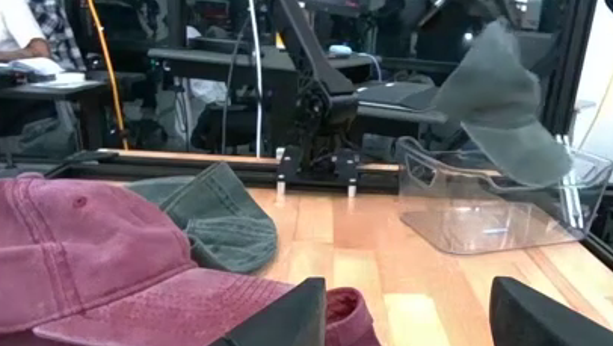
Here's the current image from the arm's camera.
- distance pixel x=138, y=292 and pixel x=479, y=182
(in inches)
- ~14.3in
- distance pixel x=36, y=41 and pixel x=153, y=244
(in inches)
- ~92.3in
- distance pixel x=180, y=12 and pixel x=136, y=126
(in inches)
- ~56.5in
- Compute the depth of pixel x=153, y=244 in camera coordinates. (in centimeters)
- ~33.3cm
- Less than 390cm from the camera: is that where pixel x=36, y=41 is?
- yes
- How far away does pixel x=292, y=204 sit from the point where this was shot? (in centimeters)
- ~69.9cm
